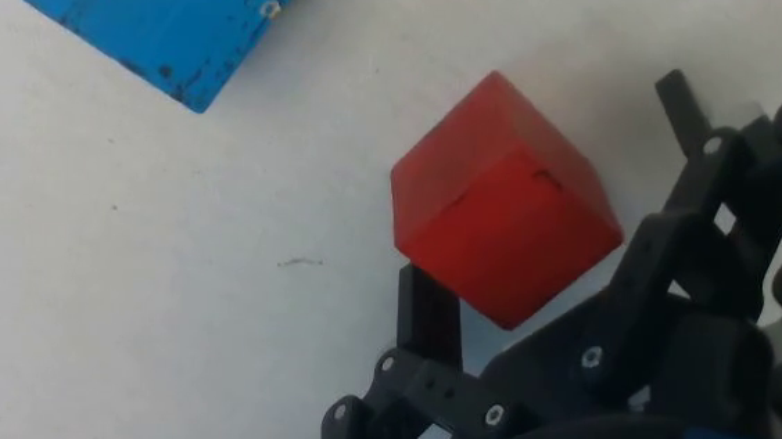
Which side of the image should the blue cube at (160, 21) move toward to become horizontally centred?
right
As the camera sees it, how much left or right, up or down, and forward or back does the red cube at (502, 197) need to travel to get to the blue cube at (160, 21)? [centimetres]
left: 8.3 cm, up: 3.6 cm and back: 3.6 cm
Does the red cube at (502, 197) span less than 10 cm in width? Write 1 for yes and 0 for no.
1
